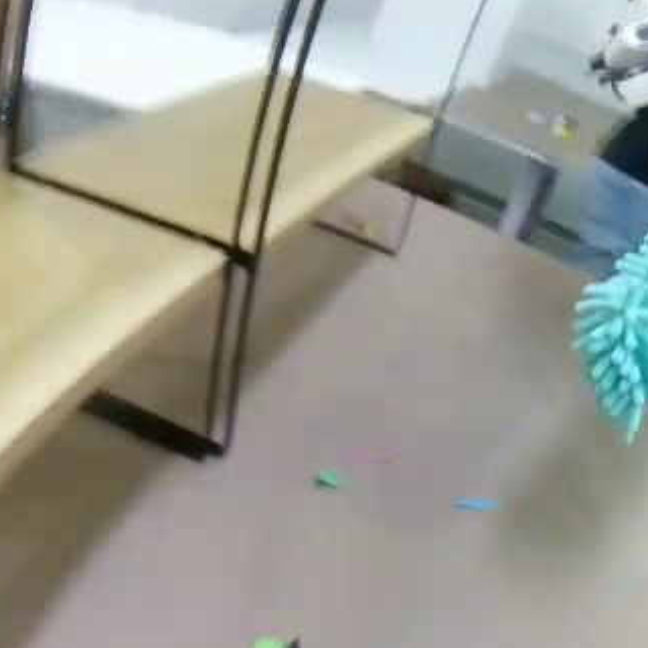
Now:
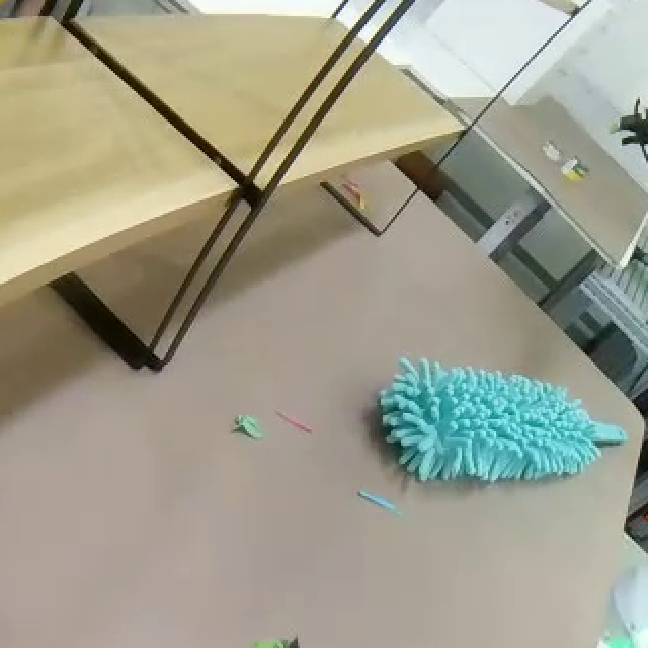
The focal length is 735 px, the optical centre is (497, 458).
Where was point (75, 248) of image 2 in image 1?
[84, 371]
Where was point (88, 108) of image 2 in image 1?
[56, 237]
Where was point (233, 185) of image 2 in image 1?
[222, 257]
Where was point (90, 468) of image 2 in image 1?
[184, 570]
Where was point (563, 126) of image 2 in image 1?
[538, 88]
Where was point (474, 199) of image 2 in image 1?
[479, 187]
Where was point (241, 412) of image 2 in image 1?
[318, 466]
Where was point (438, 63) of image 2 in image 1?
[395, 73]
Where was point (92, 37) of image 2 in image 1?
[41, 171]
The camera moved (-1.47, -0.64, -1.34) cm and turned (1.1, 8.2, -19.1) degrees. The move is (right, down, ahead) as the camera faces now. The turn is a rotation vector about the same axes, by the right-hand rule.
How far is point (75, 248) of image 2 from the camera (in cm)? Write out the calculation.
Match in image 1: (84, 371)
Lens distortion: too large to triangulate
Estimated depth ≈ 26.9 cm
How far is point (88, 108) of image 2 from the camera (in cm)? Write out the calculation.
Match in image 1: (56, 237)
Lens distortion: too large to triangulate
Estimated depth ≈ 32.5 cm
